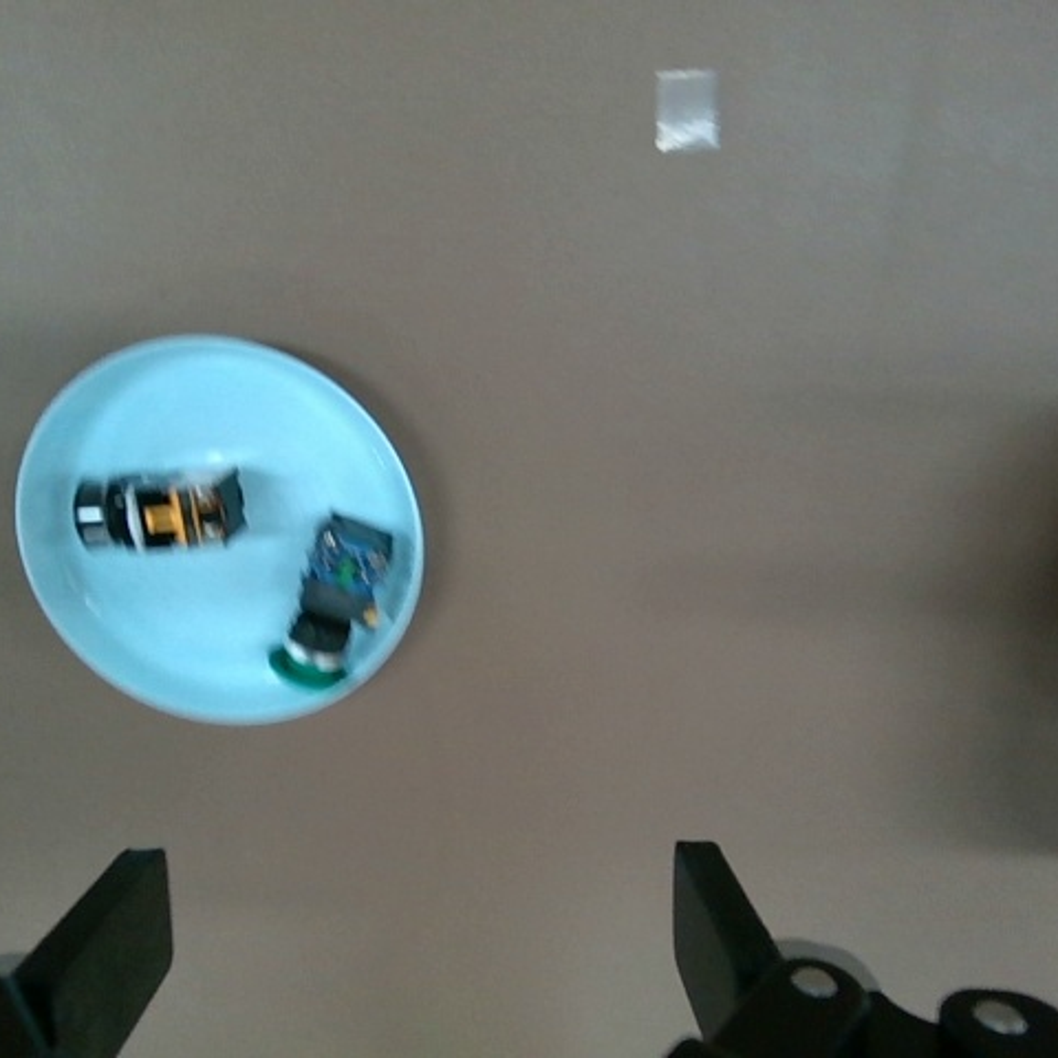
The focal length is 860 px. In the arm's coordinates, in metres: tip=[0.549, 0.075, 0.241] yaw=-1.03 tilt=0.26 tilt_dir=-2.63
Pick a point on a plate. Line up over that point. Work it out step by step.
Plate: pixel (188, 653)
Where the gripper would land: (460, 489)
Error right in the picture ~ -0.138 m
Error up in the picture ~ -0.080 m
Picture right, in the arm's axes = (cos(yaw), sin(yaw)) = (cos(-1.03), sin(-1.03)) = (0.515, -0.857)
Picture up, in the arm's axes = (-sin(yaw), cos(yaw)) = (0.857, 0.515)
Move = error right * picture right + error up * picture up = -0.138 * (0.515, -0.857) + (-0.080) * (0.857, 0.515) = (-0.140, 0.077) m
Target = tip + move = (0.549, 0.075) + (-0.140, 0.077) = (0.409, 0.152) m
Length of the move = sqrt((-0.140)**2 + 0.077**2) = 0.160 m
Lined up before the move (within 0.02 m)? 0.160 >= 0.02, so no
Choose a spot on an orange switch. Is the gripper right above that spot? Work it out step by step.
Orange switch: pixel (159, 514)
Where the gripper would land: (460, 489)
Error right in the picture ~ -0.129 m
Error up in the picture ~ 0.002 m
Picture right, in the arm's axes = (cos(yaw), sin(yaw)) = (cos(-1.03), sin(-1.03)) = (0.515, -0.857)
Picture up, in the arm's axes = (-sin(yaw), cos(yaw)) = (0.857, 0.515)
Move = error right * picture right + error up * picture up = -0.129 * (0.515, -0.857) + 0.002 * (0.857, 0.515) = (-0.065, 0.112) m
Target = tip + move = (0.549, 0.075) + (-0.065, 0.112) = (0.484, 0.187) m
Length of the move = sqrt((-0.065)**2 + 0.112**2) = 0.129 m
Lined up (within 0.02 m)? 0.129 >= 0.02, so no
